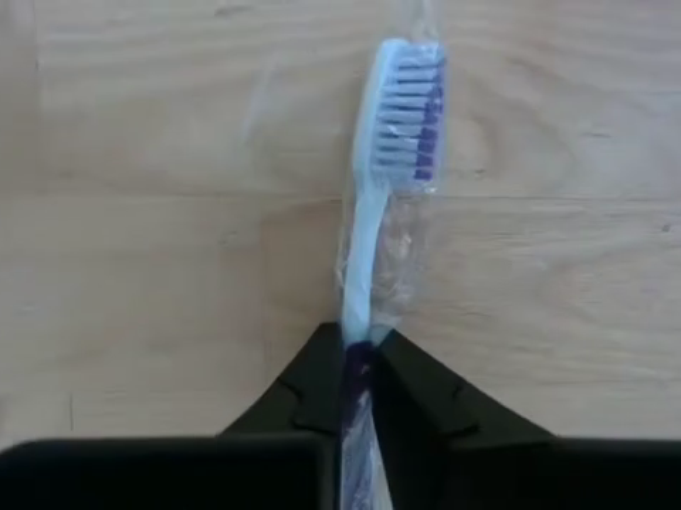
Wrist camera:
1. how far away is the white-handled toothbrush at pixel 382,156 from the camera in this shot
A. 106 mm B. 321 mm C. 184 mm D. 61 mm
A
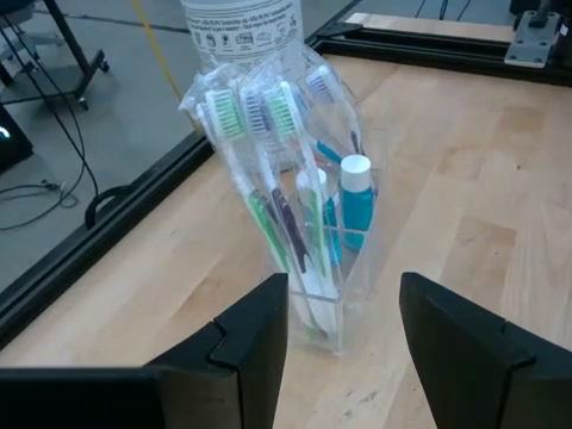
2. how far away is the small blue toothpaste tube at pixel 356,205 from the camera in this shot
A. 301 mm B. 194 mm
A
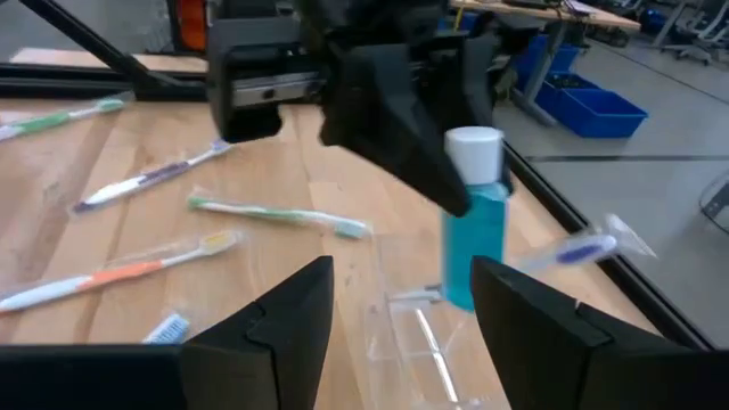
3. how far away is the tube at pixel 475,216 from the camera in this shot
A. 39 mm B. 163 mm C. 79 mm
B
